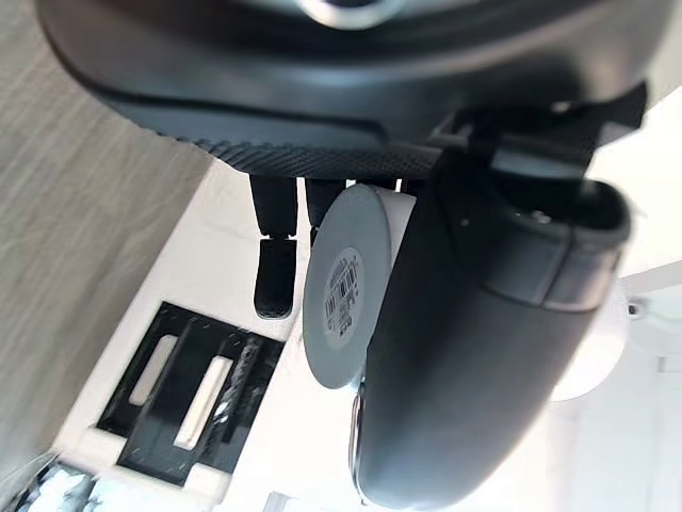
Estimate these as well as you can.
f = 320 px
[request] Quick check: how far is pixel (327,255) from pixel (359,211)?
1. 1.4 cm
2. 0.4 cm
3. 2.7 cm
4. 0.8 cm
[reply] 3. 2.7 cm
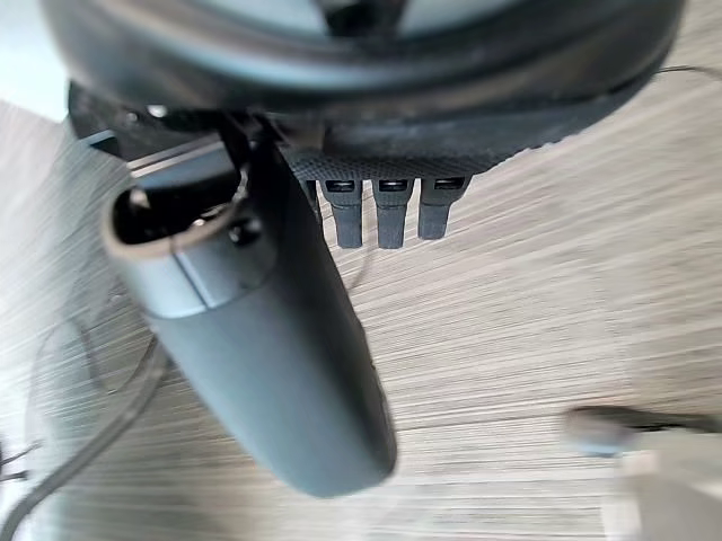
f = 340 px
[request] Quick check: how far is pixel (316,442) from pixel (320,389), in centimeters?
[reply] 1.4 cm
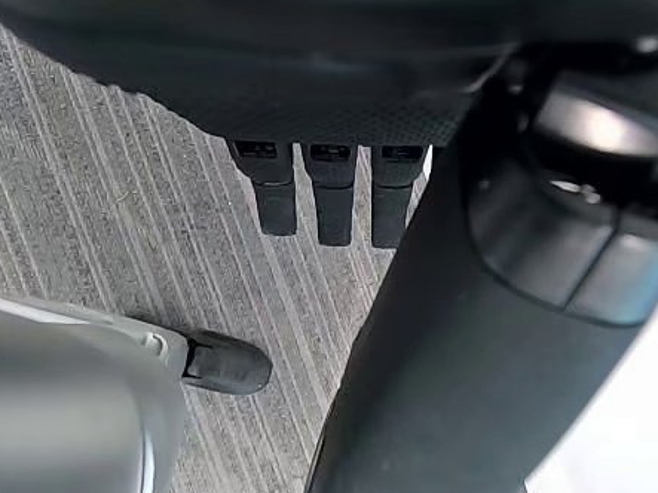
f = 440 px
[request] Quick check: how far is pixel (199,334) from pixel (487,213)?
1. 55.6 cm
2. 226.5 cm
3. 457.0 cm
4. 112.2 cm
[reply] 1. 55.6 cm
